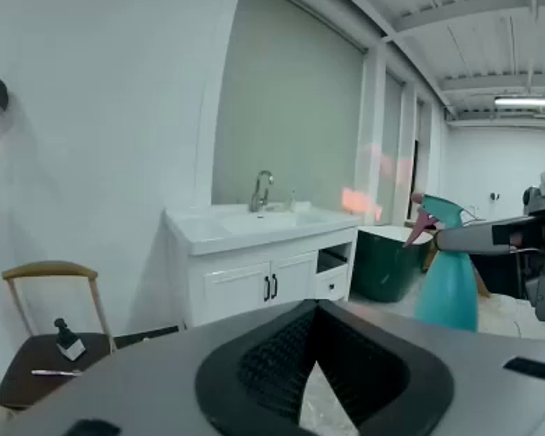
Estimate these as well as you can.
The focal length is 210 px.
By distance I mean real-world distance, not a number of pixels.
Distance, the spot at column 271, row 165 to the spot at column 470, row 190?
Best guess: 505 cm.
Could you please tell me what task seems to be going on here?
A robot arm seems to be handling a teal spray bottle, possibly for cleaning a bathroom.
Which is the more faraway one, the spot at column 271, row 165 or the spot at column 470, row 190?
My answer is the spot at column 470, row 190.
How far away from the viewer does the bottle at column 445, row 284 sit?
The bottle at column 445, row 284 sits about 17 cm away.
How far are the spot at column 380, row 62 and the bottle at column 445, row 284 from each other?
Roughly 281 cm in a straight line.
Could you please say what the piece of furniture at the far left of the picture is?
It is a chair with a dark seat and a curved wooden backrest.
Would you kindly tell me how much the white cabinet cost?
Sorry, the photo can't show its price.
